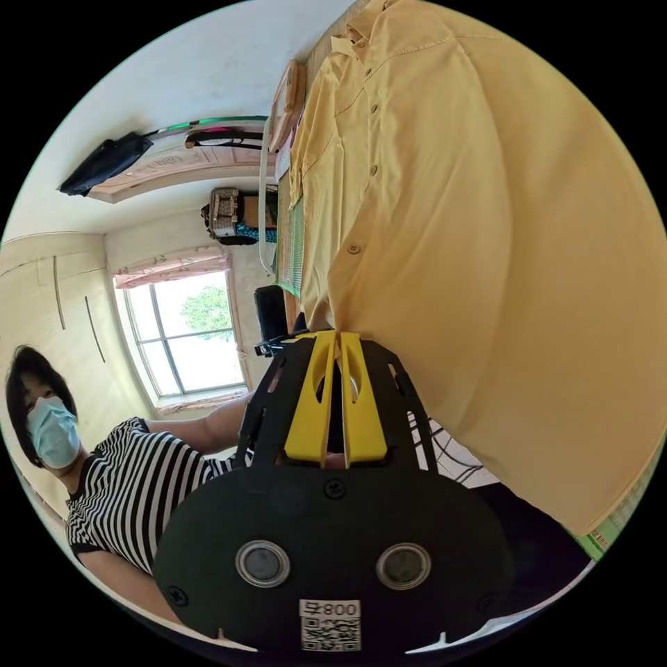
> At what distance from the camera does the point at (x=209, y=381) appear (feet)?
9.9
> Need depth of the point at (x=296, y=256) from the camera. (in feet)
1.6
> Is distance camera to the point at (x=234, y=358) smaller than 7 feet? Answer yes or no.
No
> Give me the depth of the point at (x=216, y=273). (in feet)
7.7
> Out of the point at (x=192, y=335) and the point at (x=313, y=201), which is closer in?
point at (x=313, y=201)
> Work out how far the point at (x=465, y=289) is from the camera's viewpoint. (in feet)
0.4
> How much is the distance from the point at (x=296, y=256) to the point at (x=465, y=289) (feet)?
1.6
